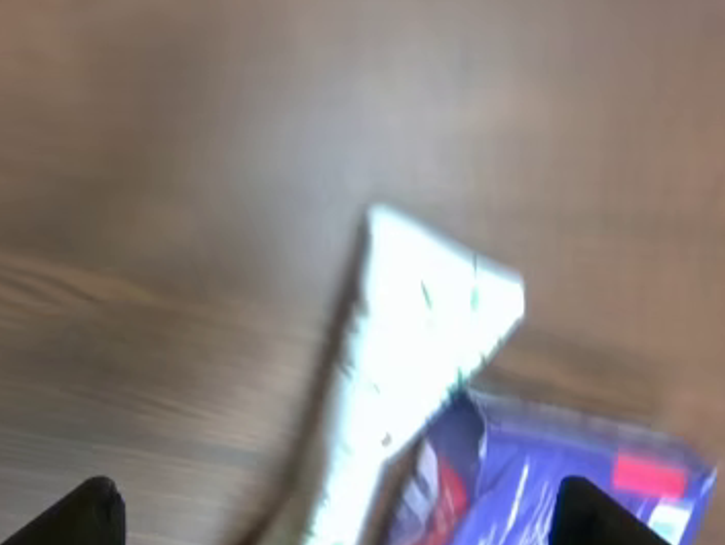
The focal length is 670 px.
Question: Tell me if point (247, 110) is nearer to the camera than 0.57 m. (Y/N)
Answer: Y.

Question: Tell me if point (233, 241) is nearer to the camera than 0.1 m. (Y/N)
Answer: N.

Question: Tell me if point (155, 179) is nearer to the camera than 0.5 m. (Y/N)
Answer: Y.

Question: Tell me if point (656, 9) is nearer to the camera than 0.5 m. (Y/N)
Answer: Y.

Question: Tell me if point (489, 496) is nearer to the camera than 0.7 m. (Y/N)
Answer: Y.

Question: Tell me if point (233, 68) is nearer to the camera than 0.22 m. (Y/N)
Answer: N.

